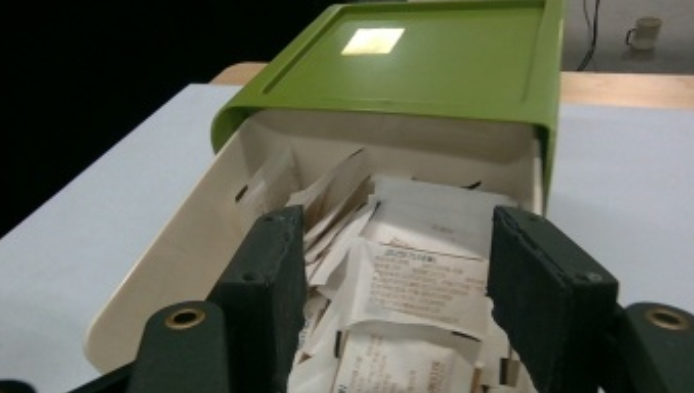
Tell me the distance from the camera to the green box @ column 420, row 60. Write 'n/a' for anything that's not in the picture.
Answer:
210 mm.
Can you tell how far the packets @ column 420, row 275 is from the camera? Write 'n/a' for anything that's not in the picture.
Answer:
173 mm.
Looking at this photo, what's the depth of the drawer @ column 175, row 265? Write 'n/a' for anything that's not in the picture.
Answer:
175 mm.
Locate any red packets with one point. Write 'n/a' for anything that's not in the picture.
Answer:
n/a
